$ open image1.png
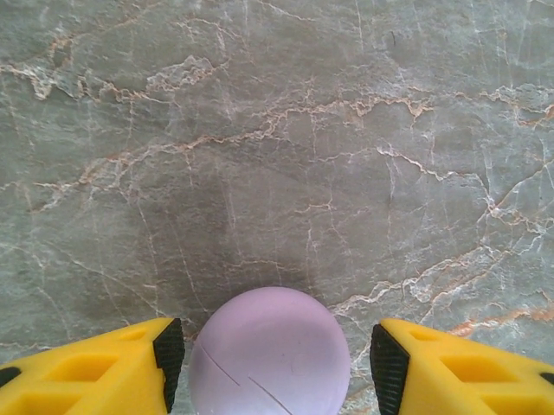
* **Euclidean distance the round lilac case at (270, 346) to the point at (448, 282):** 8.3 cm
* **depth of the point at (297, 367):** 9.1 cm
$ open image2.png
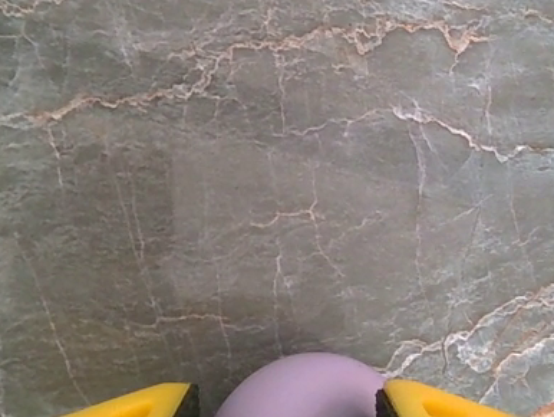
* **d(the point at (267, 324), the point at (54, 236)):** 4.3 cm
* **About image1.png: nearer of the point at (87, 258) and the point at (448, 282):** The point at (87, 258)
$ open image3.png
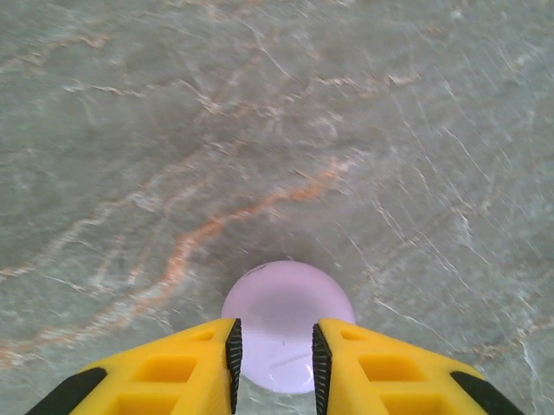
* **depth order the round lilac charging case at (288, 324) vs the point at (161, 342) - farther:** The round lilac charging case at (288, 324)
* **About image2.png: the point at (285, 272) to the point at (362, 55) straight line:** 4.8 cm
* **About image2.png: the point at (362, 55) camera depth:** 11.7 cm
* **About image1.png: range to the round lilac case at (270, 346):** 9.1 cm
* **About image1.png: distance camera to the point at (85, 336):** 10.1 cm
